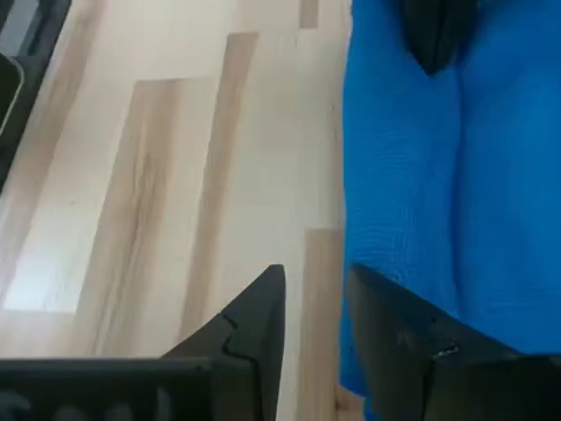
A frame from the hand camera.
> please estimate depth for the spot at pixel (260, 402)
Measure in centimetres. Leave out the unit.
6.0
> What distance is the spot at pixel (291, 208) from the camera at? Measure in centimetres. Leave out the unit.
14.2
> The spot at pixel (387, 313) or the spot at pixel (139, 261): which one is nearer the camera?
spot at pixel (387, 313)
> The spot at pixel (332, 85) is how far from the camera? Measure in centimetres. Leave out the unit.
15.9
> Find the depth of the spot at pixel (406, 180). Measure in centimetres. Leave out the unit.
12.4
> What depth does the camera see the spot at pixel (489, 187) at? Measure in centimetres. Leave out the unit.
12.7
